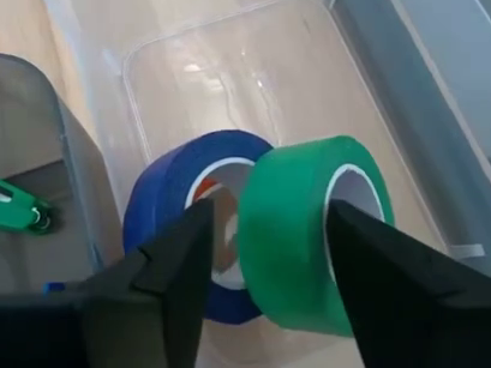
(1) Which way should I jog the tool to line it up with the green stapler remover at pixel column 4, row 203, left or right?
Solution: left
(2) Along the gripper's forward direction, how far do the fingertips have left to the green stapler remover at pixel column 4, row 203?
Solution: around 5.6 cm
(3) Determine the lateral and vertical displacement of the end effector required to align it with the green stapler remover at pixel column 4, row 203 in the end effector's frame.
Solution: 11.4 cm left, 2.5 cm down
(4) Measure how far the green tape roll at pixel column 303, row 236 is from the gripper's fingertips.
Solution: around 1.1 cm
